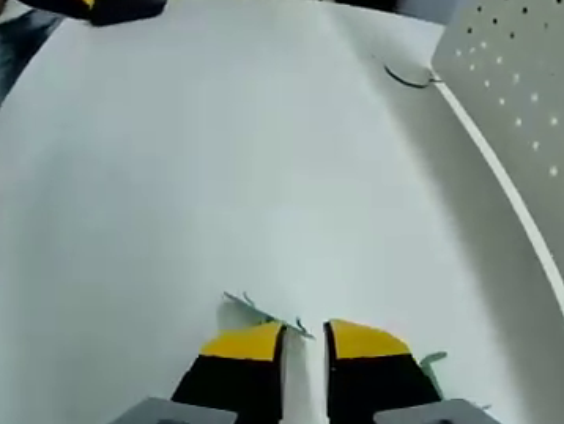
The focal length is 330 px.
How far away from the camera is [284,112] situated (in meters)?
0.241

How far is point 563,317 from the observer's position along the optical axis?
166 millimetres

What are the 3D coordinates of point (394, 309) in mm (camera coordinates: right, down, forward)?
(58, 53, 164)

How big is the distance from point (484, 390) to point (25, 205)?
0.930 feet

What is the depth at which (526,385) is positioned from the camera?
5.47 inches

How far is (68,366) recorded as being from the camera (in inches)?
4.75

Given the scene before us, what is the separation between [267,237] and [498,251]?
0.157 m

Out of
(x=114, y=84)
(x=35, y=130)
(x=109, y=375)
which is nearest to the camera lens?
(x=109, y=375)

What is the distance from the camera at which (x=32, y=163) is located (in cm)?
17.8

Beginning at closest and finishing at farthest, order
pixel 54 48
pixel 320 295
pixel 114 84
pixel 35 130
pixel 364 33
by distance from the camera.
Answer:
1. pixel 320 295
2. pixel 35 130
3. pixel 114 84
4. pixel 54 48
5. pixel 364 33

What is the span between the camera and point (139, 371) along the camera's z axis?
0.129 meters

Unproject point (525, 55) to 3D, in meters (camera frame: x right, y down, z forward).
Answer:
(0.189, -0.115, 0.185)

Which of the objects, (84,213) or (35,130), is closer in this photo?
(84,213)

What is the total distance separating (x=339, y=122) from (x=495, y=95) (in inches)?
5.54

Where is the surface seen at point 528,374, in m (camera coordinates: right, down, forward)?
(0.144, 0.106, 0.143)

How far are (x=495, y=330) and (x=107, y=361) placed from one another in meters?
0.207

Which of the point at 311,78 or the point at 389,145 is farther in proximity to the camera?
the point at 311,78

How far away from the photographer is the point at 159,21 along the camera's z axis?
30.4 centimetres

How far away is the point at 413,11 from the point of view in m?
1.803

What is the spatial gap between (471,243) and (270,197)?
0.445 feet

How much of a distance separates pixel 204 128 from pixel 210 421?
0.636ft

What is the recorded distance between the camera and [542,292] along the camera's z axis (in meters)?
0.177

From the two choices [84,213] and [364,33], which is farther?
[364,33]
